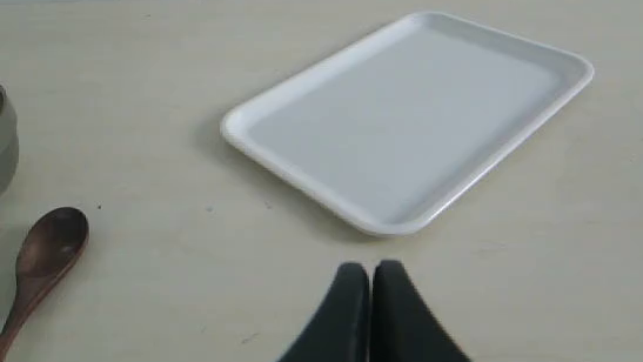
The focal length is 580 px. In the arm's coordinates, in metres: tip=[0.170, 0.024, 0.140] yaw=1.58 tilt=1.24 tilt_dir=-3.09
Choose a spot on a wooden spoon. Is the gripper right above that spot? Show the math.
Wooden spoon: pixel (44, 261)
Spot straight below the gripper: below the image
Error right in the image: about -0.203 m
Error up in the image: about 0.147 m
Image right, in the arm's axes = (cos(yaw), sin(yaw)) = (cos(1.58), sin(1.58)) = (-0.009, 1.000)
Image up, in the arm's axes = (-sin(yaw), cos(yaw)) = (-1.000, -0.009)
Move = error right * image right + error up * image up = -0.203 * (-0.009, 1.000) + 0.147 * (-1.000, -0.009) = (-0.145, -0.204) m
New position = tip + move = (0.170, 0.024) + (-0.145, -0.204) = (0.025, -0.180) m
Distance to move = sqrt((-0.145)^2 + (-0.204)^2) = 0.250 m
Lined up (within 0.02 m)? 0.250 >= 0.02, so no
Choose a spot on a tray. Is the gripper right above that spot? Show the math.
Tray: pixel (406, 120)
Spot straight below the gripper: below the image
Error right in the image: about 0.013 m
Error up in the image: about 0.282 m
Image right, in the arm's axes = (cos(yaw), sin(yaw)) = (cos(1.58), sin(1.58)) = (-0.009, 1.000)
Image up, in the arm's axes = (-sin(yaw), cos(yaw)) = (-1.000, -0.009)
Move = error right * image right + error up * image up = 0.013 * (-0.009, 1.000) + 0.282 * (-1.000, -0.009) = (-0.282, 0.010) m
New position = tip + move = (0.170, 0.024) + (-0.282, 0.010) = (-0.112, 0.034) m
Distance to move = sqrt((-0.282)^2 + 0.010^2) = 0.282 m
Lined up (within 0.02 m)? 0.282 >= 0.02, so no
